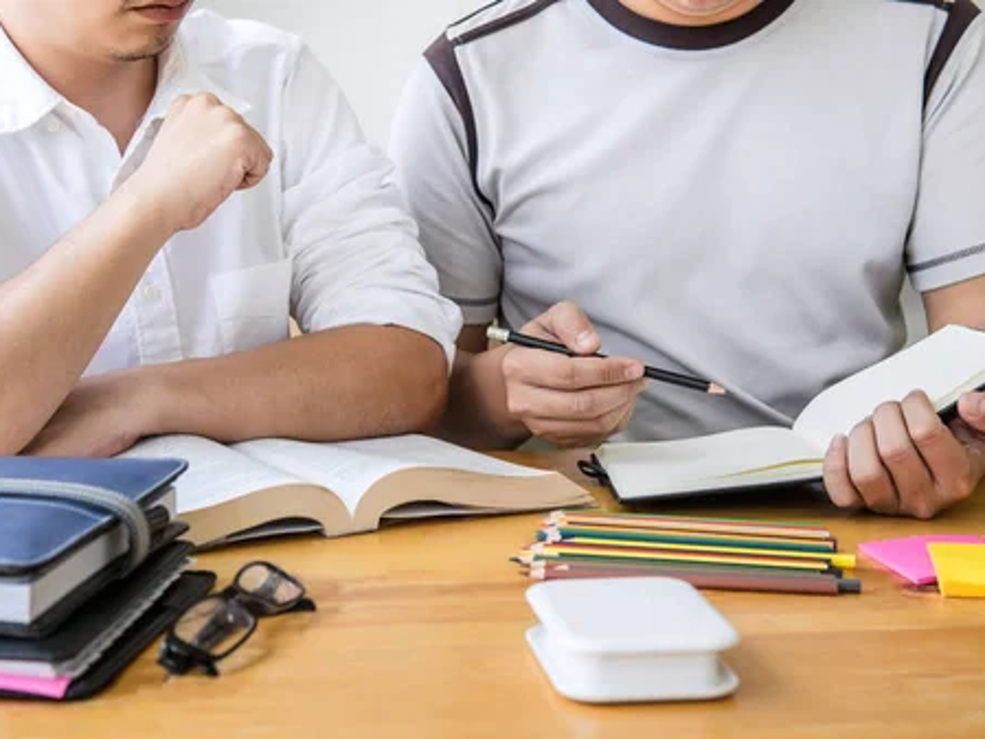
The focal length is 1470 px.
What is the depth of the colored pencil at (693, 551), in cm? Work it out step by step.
Opposite edges: (533, 543), (857, 561)
Real size across the view ≈ 22.8 cm
Size in the image = √((857 − 533)² + (561 − 543)²) = 324 px
Depth = focal length × real size / size in the image = 1470 × 22.8 / 324 = 103.4 cm
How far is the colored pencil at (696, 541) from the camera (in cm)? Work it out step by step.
Opposite edges: (555, 532), (835, 547)
Real size across the view ≈ 20.1 cm
Size in the image = √((835 − 555)² + (547 − 532)²) = 280 px
Depth = focal length × real size / size in the image = 1470 × 20.1 / 280 = 105.5 cm
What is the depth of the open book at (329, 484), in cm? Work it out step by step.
Opposite edges: (175, 490), (588, 492)
Real size across the view ≈ 33.2 cm
Size in the image = √((588 − 175)² + (492 − 490)²) = 413 px
Depth = focal length × real size / size in the image = 1470 × 33.2 / 413 = 118.2 cm
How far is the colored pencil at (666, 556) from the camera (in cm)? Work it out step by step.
Opposite edges: (521, 554), (853, 566)
Real size across the view ≈ 23.1 cm
Size in the image = √((853 − 521)² + (566 − 554)²) = 332 px
Depth = focal length × real size / size in the image = 1470 × 23.1 / 332 = 102.3 cm
